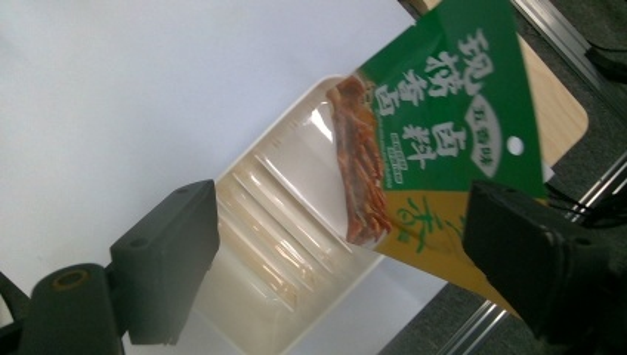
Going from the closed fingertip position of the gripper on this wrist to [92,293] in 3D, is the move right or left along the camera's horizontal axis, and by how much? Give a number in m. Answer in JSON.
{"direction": "left", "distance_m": 0.049}

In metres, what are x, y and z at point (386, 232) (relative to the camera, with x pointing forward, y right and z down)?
(0.258, 0.059, 0.045)

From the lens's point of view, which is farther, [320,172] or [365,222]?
[320,172]

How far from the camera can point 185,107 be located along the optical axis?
33.9cm

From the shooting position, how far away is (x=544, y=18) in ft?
3.393

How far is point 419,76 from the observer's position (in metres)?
0.189

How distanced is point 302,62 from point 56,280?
319mm

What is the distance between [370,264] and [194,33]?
0.299m

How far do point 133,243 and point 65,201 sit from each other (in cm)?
35.1

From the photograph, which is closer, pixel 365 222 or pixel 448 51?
pixel 448 51

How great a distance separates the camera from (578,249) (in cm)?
6.0

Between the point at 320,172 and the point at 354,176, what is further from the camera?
the point at 320,172

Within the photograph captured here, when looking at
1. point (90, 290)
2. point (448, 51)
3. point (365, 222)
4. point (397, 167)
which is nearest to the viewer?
point (90, 290)

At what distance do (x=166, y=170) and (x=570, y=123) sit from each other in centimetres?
47.9

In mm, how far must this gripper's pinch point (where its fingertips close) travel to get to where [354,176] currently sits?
190

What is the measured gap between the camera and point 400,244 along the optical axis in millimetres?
241

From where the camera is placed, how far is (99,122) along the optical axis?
333mm

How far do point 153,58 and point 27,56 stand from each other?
12.4 centimetres

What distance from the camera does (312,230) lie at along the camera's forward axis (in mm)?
345

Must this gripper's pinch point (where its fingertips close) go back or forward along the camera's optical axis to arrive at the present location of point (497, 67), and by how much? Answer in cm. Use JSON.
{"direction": "forward", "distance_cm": 2.8}

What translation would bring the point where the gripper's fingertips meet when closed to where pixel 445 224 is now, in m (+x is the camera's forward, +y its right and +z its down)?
(0.075, 0.069, 0.021)

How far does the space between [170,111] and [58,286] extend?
309 mm

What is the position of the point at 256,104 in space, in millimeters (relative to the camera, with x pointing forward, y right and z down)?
(344, -60, -78)

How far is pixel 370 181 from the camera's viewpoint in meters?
0.269

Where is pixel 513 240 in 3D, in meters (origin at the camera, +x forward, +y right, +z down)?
(0.075, 0.047, 0.015)

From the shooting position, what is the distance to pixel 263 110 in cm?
34.4

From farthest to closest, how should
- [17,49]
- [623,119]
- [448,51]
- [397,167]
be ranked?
[623,119]
[17,49]
[397,167]
[448,51]
